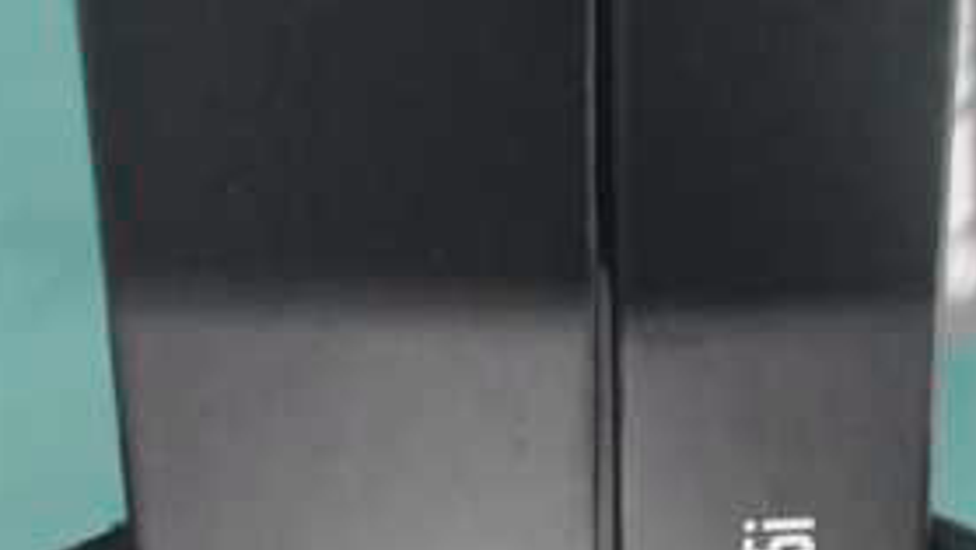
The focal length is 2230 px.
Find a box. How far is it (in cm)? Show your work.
Pixel: (536, 467)
Endpoints: (127, 453), (928, 453)
Apparent span = 928 - 127 = 801 px
Actual span ≈ 5.3 cm
Distance = focal length * actual span / apparent span = 2230 * 5.3 / 801 = 14.8 cm
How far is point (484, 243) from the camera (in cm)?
14.3
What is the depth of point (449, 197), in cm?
14.2
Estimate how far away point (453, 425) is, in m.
0.147
